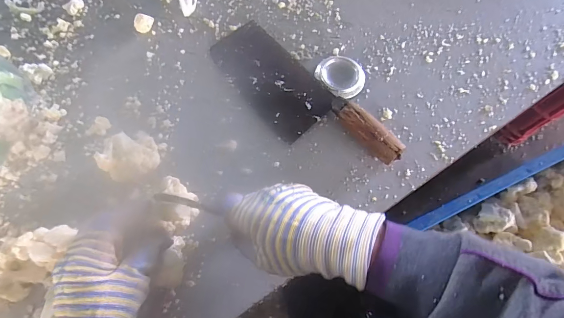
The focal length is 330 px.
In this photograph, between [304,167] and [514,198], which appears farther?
[514,198]

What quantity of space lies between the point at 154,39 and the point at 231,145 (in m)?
0.184

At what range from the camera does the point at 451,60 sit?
1.441 ft

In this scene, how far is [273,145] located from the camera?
38.3 cm

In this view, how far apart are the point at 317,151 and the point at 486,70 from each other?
0.260 metres

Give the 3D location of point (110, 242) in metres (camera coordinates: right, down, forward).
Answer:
(-0.137, 0.066, 0.262)

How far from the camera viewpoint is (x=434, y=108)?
411mm

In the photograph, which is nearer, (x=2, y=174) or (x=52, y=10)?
(x=2, y=174)

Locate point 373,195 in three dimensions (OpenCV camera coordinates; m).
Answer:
(0.103, 0.041, 0.368)

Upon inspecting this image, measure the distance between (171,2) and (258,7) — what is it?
0.122 m

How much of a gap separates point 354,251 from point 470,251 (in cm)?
7.6

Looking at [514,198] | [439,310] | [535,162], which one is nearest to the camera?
[439,310]

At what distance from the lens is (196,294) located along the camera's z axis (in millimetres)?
324

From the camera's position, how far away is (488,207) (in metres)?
0.461

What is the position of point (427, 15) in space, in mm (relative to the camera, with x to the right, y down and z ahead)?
(208, -205, 467)

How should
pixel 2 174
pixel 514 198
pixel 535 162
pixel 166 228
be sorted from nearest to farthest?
pixel 166 228 < pixel 2 174 < pixel 535 162 < pixel 514 198

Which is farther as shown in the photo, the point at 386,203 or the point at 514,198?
the point at 514,198

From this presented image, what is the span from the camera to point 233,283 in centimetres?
32.9

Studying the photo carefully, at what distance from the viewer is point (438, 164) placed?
38.3cm

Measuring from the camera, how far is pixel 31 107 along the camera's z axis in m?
0.378

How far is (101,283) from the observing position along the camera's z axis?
24.6cm

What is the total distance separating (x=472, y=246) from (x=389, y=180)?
159 millimetres

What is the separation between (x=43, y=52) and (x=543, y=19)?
0.684 meters
